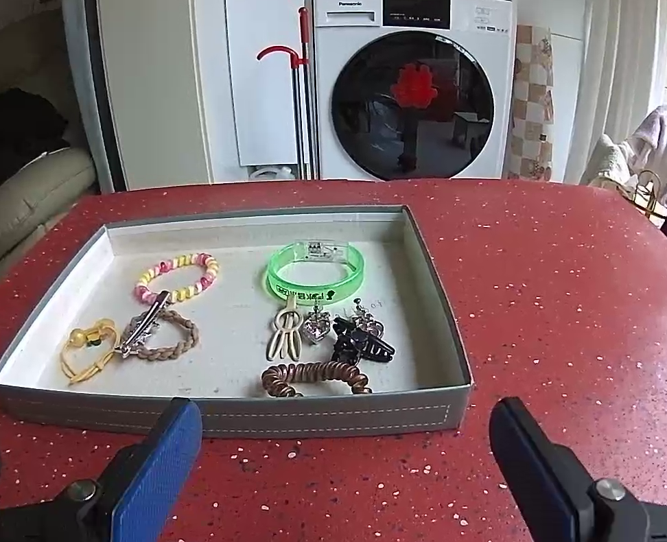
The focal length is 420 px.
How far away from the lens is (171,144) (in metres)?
1.006

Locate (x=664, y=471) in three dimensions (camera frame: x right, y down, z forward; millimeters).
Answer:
(191, 113, 167)

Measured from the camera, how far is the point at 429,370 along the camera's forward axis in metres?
0.247

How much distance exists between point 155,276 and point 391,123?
3.455 feet

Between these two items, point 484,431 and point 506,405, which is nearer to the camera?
point 506,405

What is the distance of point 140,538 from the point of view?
2.63 inches

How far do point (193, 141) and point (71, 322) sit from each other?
0.806 metres

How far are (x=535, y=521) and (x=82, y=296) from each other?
0.366m

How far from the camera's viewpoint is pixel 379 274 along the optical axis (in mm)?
336

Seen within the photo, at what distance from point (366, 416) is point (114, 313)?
0.725 feet

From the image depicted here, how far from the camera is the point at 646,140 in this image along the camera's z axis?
682 mm

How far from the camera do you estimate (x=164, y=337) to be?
280 millimetres

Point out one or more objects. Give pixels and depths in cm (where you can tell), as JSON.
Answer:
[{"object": "braided brown band", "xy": [169, 336]}, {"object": "yellow cord bracelet", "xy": [85, 351]}, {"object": "brown coil hair tie", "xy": [314, 378]}, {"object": "green translucent wristband", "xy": [314, 274], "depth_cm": 34.0}, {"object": "grey stitched rectangular tray", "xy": [232, 418], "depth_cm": 20.2}, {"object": "pink-and-yellow beaded bracelet", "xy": [176, 276]}]

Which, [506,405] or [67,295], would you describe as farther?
[67,295]

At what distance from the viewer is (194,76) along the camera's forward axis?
907 mm

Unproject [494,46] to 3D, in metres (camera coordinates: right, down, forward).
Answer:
(0.476, -0.680, 1.075)

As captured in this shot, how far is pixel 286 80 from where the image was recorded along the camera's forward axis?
1200mm

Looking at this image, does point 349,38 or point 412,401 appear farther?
point 349,38
